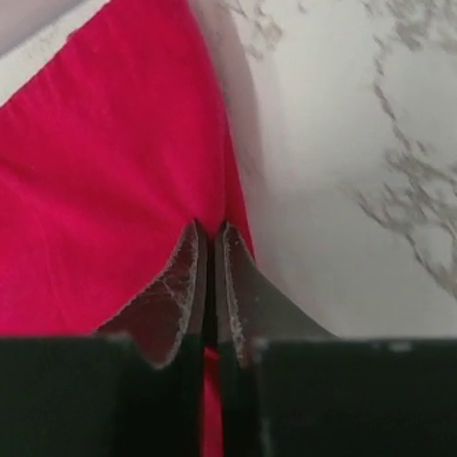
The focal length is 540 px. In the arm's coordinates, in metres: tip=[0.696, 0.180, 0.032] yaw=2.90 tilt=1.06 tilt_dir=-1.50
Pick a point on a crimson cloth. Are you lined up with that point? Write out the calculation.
Crimson cloth: pixel (52, 211)
Spot straight below the gripper: (230, 237)
Offset right in the picture ≈ -0.062 m
Offset up in the picture ≈ 0.009 m
Picture right, in the arm's axes = (cos(yaw), sin(yaw)) = (cos(2.90), sin(2.90)) = (-0.971, 0.239)
Picture up, in the arm's axes = (-sin(yaw), cos(yaw)) = (-0.239, -0.971)
Move = offset right · picture right + offset up · picture up = -0.062 · (-0.971, 0.239) + 0.009 · (-0.239, -0.971) = (0.058, -0.024) m
Target = tip + move = (0.696, 0.180) + (0.058, -0.024) = (0.754, 0.156) m
Distance to move = √(0.058² + (-0.024)²) = 0.063 m
Lined up (within 0.02 m)? 0.063 ≥ 0.02, so no
